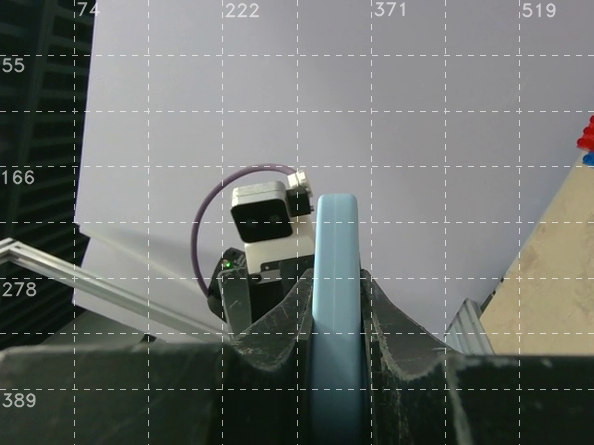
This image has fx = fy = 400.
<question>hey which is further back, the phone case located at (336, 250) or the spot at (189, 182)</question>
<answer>The spot at (189, 182)</answer>
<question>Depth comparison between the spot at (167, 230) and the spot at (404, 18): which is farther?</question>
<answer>The spot at (167, 230)</answer>
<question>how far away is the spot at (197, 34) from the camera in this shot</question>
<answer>Roughly 0.768 metres</answer>
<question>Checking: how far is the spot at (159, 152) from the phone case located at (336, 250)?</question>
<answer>Roughly 0.855 metres</answer>
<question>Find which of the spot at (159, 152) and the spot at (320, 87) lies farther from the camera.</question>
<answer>The spot at (159, 152)</answer>
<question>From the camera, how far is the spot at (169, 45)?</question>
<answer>Roughly 0.794 metres</answer>
